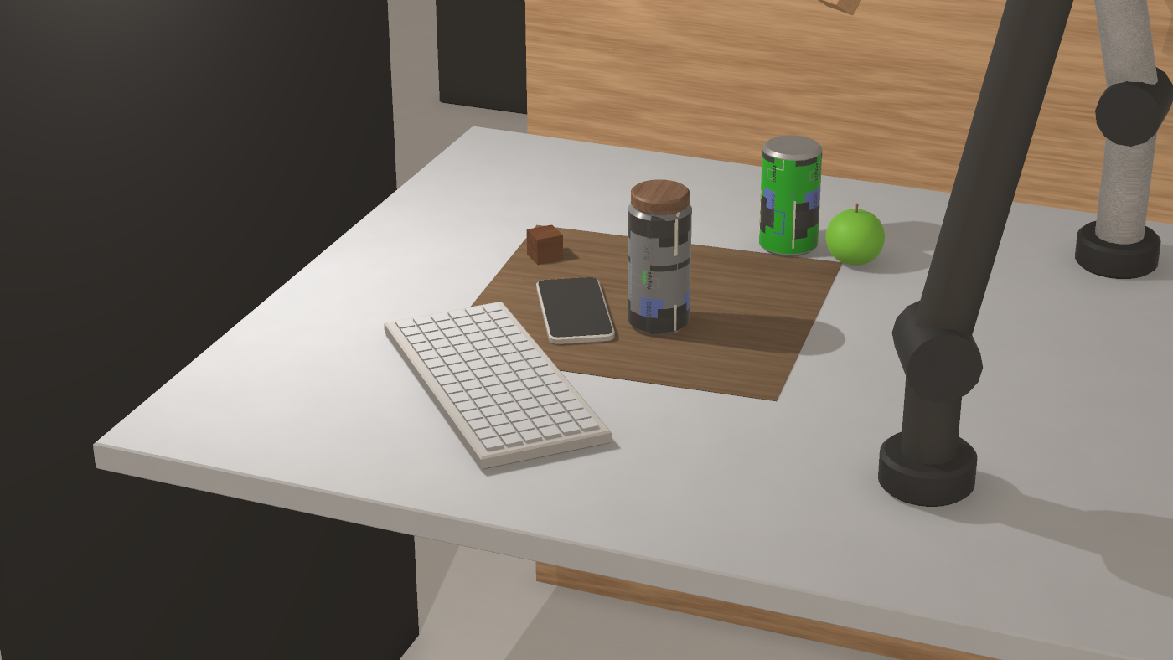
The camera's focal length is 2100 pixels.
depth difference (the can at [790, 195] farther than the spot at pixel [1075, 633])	2 feet
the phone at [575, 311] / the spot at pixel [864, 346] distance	1 foot
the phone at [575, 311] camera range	7 feet
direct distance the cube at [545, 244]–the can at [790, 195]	1 foot
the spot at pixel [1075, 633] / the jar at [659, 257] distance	2 feet
